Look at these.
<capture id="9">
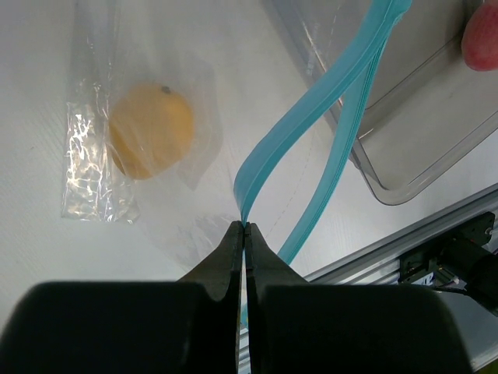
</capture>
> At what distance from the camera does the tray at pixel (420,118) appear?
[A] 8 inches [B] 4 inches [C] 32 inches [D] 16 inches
D
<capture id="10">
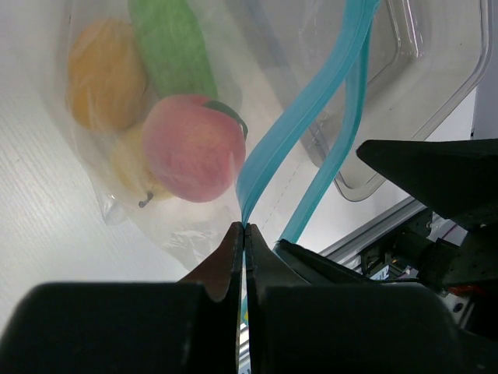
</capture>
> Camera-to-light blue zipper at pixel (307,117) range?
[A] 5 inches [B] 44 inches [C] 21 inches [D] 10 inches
A
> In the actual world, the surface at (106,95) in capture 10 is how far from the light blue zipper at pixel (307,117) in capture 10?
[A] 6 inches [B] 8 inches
B
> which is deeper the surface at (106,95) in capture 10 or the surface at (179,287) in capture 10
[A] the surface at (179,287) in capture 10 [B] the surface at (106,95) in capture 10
B
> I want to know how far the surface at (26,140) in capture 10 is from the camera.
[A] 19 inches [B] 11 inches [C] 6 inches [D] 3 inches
B
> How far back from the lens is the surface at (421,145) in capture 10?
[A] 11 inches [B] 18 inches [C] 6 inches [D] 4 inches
C
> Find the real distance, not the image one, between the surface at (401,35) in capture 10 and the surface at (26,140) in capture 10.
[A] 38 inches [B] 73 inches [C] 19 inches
C
